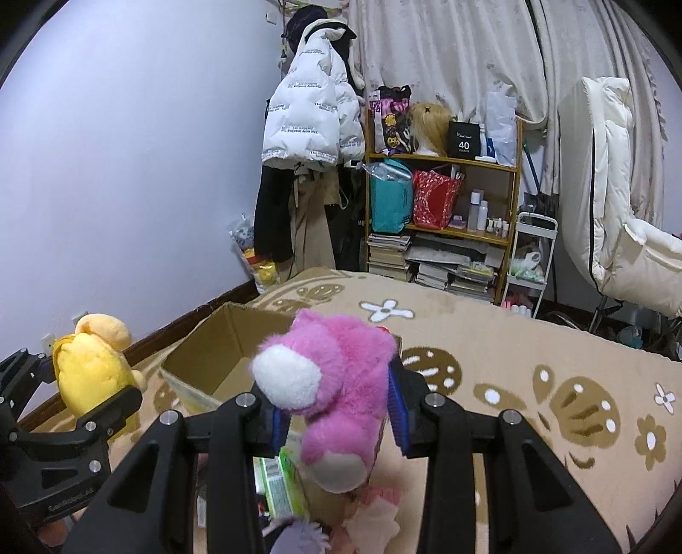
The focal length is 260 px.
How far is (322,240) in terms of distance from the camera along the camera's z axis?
4.162 feet

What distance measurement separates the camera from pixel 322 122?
85.3cm

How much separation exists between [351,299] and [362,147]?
798mm

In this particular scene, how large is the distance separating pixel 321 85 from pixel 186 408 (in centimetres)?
110.1

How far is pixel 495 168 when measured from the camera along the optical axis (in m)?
0.878

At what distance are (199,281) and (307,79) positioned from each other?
105.4 cm

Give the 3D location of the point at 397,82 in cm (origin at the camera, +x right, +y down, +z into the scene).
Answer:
(29.2, -102.9, 104.2)

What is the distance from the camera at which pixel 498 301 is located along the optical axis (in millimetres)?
1065

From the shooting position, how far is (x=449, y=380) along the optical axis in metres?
0.353

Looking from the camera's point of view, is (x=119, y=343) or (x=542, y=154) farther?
(x=542, y=154)

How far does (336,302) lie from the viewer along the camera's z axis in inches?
22.37

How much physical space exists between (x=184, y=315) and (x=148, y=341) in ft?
0.783

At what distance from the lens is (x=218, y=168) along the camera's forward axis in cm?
110.4

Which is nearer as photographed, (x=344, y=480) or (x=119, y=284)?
(x=344, y=480)

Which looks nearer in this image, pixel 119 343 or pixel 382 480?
pixel 119 343

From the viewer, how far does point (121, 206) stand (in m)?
0.763

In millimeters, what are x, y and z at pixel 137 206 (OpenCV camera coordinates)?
(-849, -319, 826)

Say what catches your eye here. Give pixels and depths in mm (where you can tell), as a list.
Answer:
- green carton (281, 486): 184 mm
- pink plush bear (336, 384): 85 mm
- patterned carpet (532, 362): 362 mm
- yellow toy (93, 367)
